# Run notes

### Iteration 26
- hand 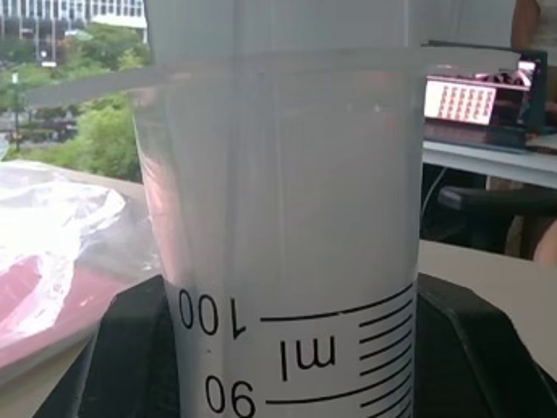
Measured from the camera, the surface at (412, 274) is 0.078 m away.
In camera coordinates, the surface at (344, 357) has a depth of 0.073 m.
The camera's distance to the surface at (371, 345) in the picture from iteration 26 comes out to 0.074 m.
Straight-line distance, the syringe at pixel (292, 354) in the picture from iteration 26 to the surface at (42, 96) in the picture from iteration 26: 0.040 m.

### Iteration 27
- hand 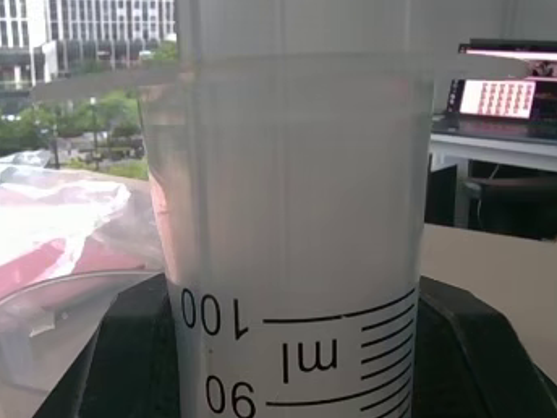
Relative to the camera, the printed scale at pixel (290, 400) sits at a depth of 0.074 m.
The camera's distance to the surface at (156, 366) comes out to 0.069 m.
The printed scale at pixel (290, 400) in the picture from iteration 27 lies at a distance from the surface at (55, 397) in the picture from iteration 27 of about 0.027 m.
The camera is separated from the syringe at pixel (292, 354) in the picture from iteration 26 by 0.072 m.
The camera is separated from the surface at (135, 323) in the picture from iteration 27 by 0.075 m.
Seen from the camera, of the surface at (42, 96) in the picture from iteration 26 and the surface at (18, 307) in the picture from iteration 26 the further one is the surface at (18, 307) in the picture from iteration 26.
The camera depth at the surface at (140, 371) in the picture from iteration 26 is 0.067 m.
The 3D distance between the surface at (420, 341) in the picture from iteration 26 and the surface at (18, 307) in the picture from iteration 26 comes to 0.313 m.
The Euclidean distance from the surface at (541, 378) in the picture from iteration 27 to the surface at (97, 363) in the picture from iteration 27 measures 0.048 m.
